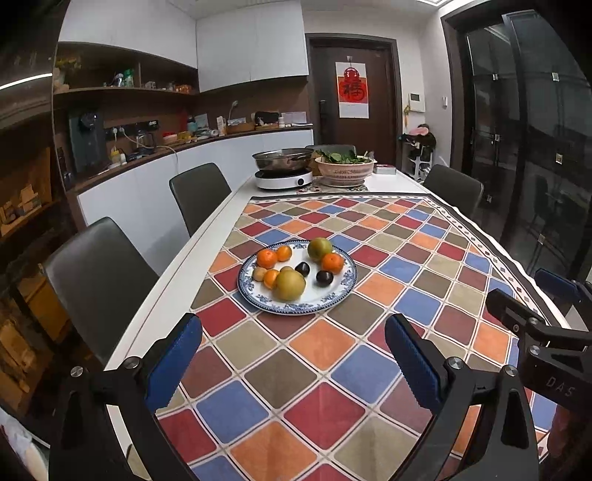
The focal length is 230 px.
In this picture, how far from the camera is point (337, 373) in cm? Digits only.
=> 24.8
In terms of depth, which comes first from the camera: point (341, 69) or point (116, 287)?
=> point (116, 287)
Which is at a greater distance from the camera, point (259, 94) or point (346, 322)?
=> point (259, 94)
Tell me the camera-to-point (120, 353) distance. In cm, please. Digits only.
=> 26.7
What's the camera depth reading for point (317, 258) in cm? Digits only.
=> 43.0
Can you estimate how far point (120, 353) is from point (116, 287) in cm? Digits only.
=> 46.2
